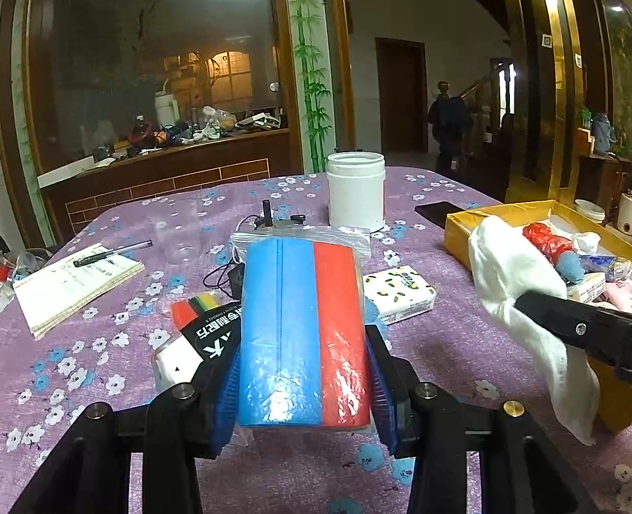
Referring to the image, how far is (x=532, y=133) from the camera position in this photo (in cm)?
160.9

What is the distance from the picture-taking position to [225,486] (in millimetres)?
133

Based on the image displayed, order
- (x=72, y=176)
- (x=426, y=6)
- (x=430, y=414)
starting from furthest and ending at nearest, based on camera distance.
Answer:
(x=426, y=6)
(x=72, y=176)
(x=430, y=414)

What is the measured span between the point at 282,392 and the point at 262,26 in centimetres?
144.4

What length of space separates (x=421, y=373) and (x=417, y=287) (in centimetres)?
8.2

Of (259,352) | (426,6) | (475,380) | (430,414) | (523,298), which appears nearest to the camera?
(430,414)

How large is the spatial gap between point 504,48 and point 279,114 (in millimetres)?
5117

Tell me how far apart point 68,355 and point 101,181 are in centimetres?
112.6

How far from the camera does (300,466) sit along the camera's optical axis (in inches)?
5.78

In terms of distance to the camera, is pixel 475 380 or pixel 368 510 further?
pixel 475 380

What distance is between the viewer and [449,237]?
1.137ft

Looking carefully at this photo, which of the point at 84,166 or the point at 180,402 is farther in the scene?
the point at 84,166

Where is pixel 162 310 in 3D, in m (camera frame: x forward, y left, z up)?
(0.282, 0.158, -0.055)

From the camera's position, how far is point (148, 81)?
1.065 meters

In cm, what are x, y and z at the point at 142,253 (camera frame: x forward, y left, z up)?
(41.2, 26.4, 0.5)

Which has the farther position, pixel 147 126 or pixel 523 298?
pixel 147 126

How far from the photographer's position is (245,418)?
82mm

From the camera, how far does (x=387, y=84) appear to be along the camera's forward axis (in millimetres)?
4266

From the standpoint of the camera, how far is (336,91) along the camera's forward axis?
4.078ft

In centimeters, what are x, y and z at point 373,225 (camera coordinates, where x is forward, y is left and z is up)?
(42.5, -8.2, 4.5)

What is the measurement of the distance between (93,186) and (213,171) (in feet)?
1.829

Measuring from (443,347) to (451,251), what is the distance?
159mm

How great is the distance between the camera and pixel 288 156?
4.058ft
